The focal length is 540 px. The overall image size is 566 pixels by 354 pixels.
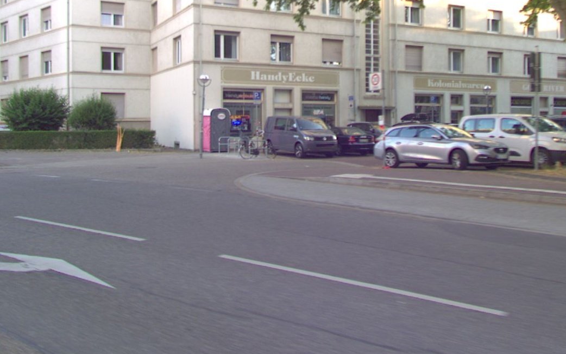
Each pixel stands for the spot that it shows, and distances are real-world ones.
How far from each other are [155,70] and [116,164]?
15.4 metres

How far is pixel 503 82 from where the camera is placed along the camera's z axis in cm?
4031

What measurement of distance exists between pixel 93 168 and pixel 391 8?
2316 centimetres

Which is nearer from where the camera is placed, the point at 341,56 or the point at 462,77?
the point at 341,56

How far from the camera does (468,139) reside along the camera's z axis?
16.6m

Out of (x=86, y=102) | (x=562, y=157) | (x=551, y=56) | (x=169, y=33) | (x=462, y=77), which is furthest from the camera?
(x=551, y=56)

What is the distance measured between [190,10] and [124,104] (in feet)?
33.1

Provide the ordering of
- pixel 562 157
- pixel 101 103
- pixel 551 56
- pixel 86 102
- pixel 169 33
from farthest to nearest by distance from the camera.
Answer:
1. pixel 551 56
2. pixel 86 102
3. pixel 169 33
4. pixel 101 103
5. pixel 562 157

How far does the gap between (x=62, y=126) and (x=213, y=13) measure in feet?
34.2

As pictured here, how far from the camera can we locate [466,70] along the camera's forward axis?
38474 mm

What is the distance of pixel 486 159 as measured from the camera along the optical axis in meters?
16.1

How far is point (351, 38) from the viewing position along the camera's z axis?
110ft

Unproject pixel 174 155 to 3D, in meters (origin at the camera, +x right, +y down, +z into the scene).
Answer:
(-5.74, -1.13, 28.26)

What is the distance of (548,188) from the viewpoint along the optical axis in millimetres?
12249

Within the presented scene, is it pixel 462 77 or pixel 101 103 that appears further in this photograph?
pixel 462 77

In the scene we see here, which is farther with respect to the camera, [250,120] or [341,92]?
[341,92]

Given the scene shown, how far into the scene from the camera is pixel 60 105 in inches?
1214

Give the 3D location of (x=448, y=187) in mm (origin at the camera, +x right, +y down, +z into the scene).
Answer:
(3692, 207, 12430)

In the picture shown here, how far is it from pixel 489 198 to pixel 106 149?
21.4m

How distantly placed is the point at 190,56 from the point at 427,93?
1673cm

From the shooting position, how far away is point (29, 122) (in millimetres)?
29711

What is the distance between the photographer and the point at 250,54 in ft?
99.5

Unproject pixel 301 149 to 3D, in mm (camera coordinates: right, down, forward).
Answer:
(863, -1276, 25254)
